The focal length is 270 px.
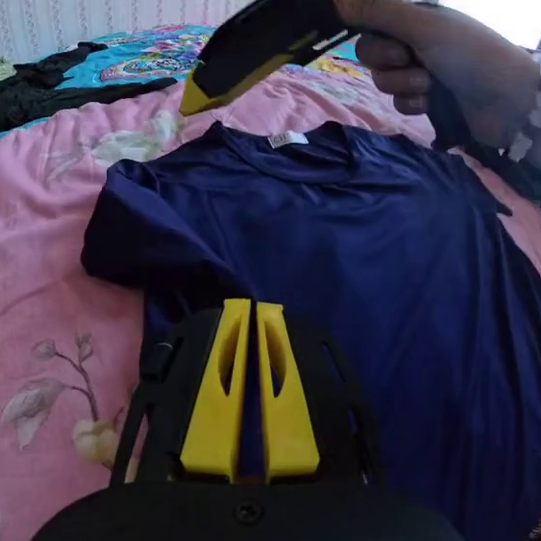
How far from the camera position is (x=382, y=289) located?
208mm

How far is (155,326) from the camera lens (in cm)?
15.7

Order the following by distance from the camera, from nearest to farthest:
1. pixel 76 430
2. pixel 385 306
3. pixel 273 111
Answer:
1. pixel 76 430
2. pixel 385 306
3. pixel 273 111

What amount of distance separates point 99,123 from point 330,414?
17.11 inches

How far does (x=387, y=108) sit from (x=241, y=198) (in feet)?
1.537

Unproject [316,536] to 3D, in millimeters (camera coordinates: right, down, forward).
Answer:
(10, 51, 36)

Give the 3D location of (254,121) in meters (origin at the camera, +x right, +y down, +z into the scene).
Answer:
(-0.021, -0.207, 0.346)

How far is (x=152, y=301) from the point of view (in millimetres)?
169

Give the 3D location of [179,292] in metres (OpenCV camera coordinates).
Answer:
(-0.063, 0.014, 0.179)

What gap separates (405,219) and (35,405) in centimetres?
35.9

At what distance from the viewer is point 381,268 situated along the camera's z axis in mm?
222

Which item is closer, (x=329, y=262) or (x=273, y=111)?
(x=329, y=262)

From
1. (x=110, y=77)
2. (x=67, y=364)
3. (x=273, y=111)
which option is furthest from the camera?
(x=110, y=77)

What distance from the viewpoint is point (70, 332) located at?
0.144m

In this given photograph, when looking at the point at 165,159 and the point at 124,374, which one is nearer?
the point at 124,374

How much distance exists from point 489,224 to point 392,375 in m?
0.296

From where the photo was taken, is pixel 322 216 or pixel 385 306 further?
pixel 322 216

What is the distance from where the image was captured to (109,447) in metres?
0.111

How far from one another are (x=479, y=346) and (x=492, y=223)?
22.1 cm

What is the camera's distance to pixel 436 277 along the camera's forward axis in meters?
0.229

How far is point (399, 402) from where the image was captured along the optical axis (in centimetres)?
15.4

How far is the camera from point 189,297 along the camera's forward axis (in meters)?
0.180

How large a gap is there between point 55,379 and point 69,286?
0.224 ft
